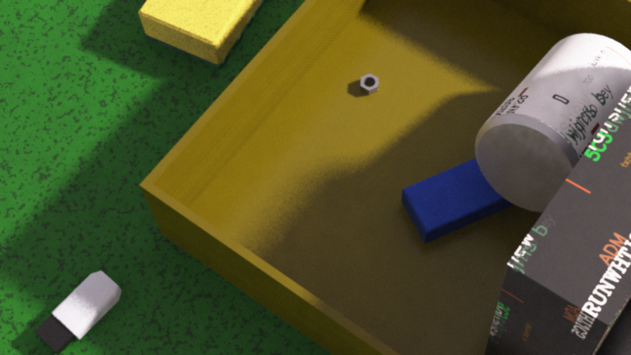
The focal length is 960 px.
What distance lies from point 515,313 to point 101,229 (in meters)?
0.299

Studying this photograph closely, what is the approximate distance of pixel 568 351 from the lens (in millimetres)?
501

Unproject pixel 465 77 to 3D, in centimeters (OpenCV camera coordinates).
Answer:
(11.0, -7.3, 70.4)

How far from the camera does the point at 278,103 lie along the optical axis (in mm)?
695

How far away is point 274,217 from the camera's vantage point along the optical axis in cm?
65.9

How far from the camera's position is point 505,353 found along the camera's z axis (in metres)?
0.563

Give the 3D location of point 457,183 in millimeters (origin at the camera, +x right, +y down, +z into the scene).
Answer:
(95, 4, 642)

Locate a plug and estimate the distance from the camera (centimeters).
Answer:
(79, 311), 62.2 centimeters

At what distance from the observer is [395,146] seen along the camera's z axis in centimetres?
68.0

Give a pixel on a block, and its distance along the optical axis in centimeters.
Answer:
[451,201], 63.6 centimeters

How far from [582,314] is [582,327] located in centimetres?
1.4

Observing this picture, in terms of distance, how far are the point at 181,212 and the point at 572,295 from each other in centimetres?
24.2

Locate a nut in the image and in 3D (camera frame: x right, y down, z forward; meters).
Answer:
[370, 79], at (0.040, -0.071, 0.703)

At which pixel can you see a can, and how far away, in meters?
(552, 118), 0.573 meters

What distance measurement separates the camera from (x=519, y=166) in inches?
23.50

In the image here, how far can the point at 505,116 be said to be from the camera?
584mm

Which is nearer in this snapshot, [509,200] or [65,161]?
[509,200]

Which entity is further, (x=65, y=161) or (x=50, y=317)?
(x=65, y=161)

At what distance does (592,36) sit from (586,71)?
1.58 inches

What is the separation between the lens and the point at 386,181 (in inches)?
26.31
